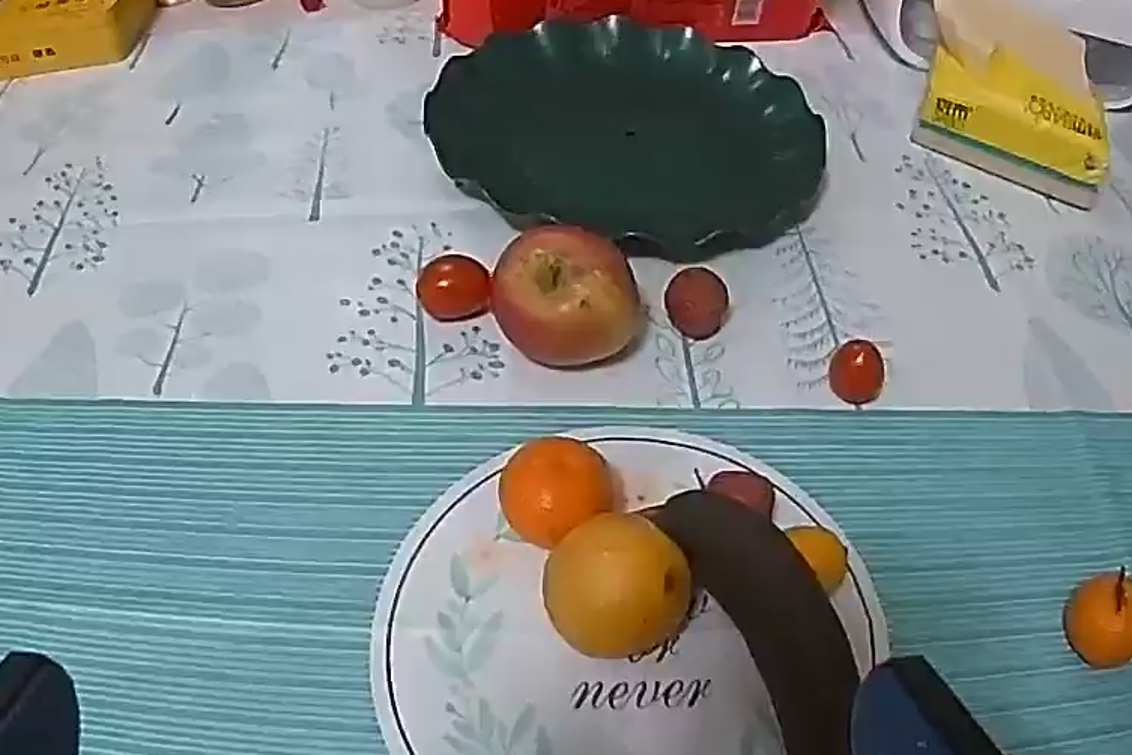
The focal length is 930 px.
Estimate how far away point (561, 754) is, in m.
0.321
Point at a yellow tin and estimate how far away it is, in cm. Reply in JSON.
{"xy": [41, 23], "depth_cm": 63.1}
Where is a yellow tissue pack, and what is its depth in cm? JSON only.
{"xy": [1018, 106], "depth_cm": 49.8}
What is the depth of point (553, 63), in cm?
60.1
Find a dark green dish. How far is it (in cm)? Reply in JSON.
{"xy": [627, 131], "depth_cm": 55.5}
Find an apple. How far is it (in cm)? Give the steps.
Pixel: (567, 297)
Opposite edges: (490, 297), (641, 297)
Span in the image = 641 - 490 = 151 px
Physical span ≈ 6.7 cm
Distance = focal length · physical span / span in the image = 930 · 6.7 / 151 = 41.3 cm
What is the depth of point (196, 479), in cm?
40.6
